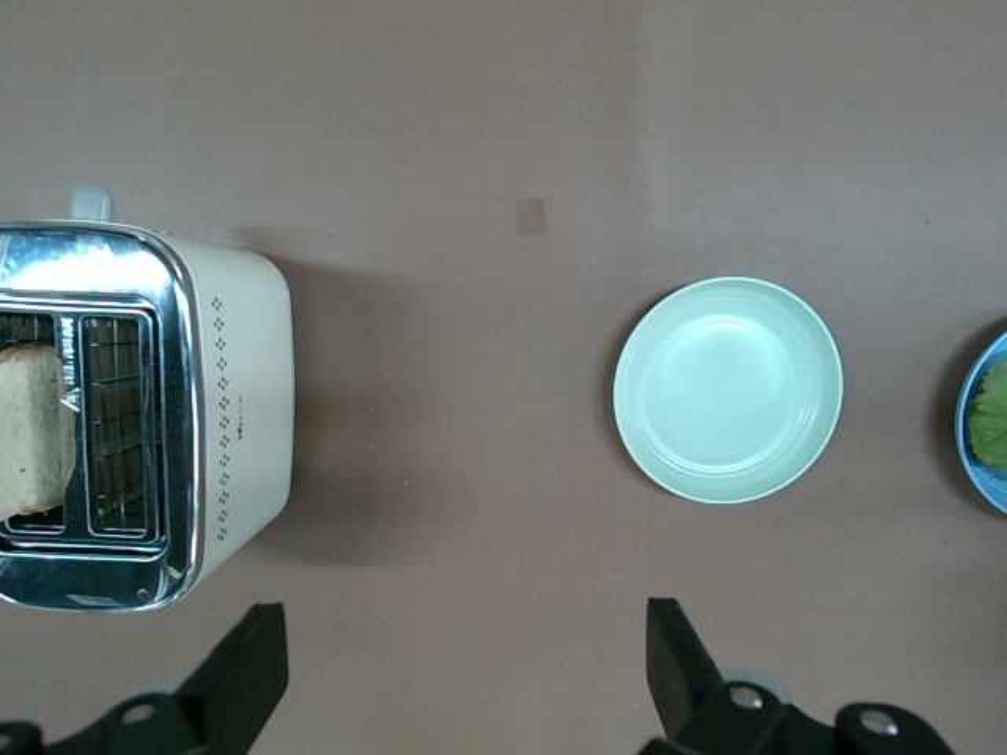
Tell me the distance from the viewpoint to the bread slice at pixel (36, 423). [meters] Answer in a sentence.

The estimated depth of the bread slice at pixel (36, 423) from the camera is 0.375 meters.

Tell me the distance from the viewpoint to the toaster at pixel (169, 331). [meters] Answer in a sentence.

The estimated depth of the toaster at pixel (169, 331) from the camera is 0.365 meters.

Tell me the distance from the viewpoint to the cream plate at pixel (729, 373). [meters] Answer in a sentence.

The estimated depth of the cream plate at pixel (729, 373) from the camera is 0.539 meters.

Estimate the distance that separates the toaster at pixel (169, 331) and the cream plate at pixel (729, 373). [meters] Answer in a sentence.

The 3D distance between the toaster at pixel (169, 331) and the cream plate at pixel (729, 373) comes to 0.437 meters.

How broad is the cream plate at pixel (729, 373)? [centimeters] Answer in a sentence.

For the cream plate at pixel (729, 373), the width is 19.8 centimeters.

